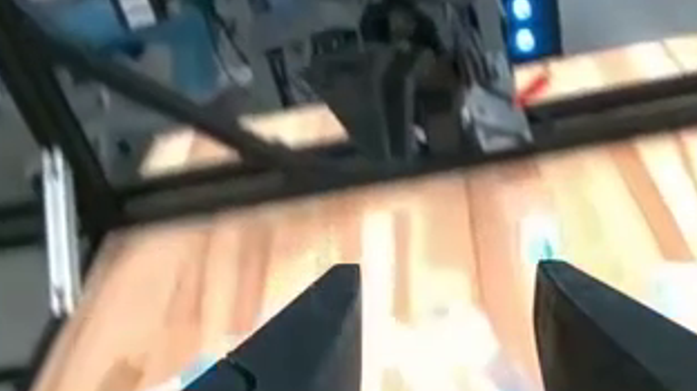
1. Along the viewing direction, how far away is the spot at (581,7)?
2.856 m
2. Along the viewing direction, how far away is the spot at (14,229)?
0.801 m
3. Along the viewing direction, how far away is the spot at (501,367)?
0.507 m
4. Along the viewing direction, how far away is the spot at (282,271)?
0.657 m
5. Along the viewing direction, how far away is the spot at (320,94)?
0.455 m
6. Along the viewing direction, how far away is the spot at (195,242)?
0.724 m
